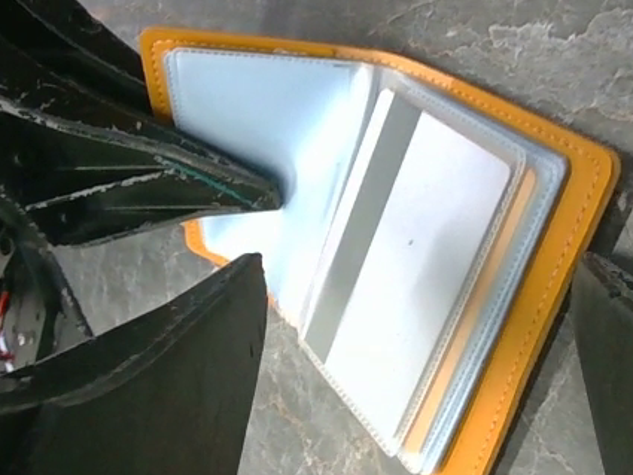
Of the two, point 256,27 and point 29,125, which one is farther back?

Farther: point 256,27

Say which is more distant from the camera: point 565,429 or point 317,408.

Looks like point 317,408.

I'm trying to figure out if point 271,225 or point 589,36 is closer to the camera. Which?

Point 589,36 is closer to the camera.

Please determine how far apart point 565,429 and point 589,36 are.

Just about 9.5 centimetres.

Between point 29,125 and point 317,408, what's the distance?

Just about 13.0 centimetres.

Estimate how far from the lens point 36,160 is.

Looks like 22.1 centimetres.

